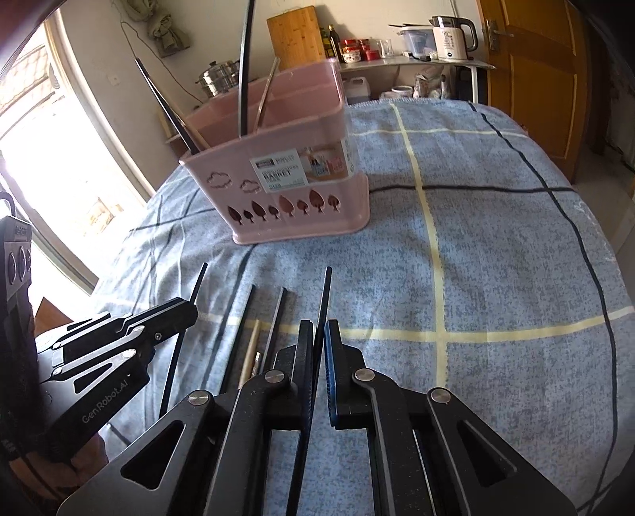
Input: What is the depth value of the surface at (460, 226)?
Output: 7.1 in
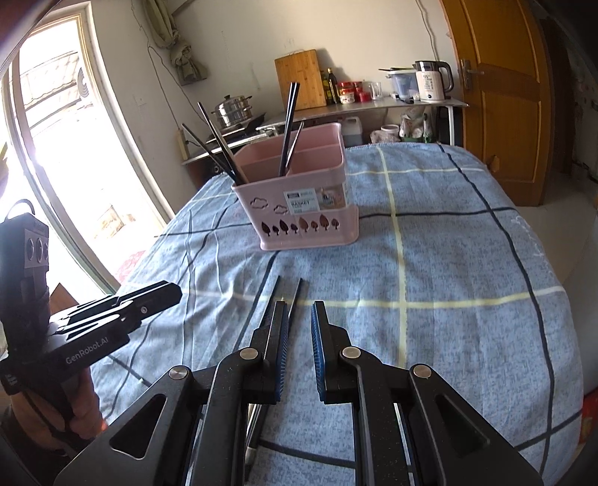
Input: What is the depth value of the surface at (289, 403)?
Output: 6.8 in
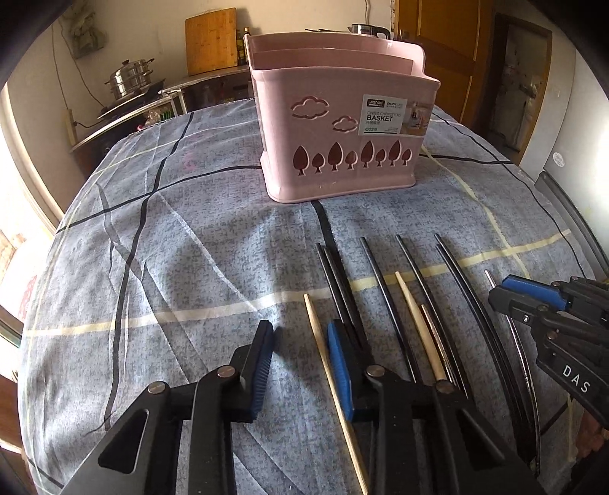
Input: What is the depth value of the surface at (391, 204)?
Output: 7.1 in
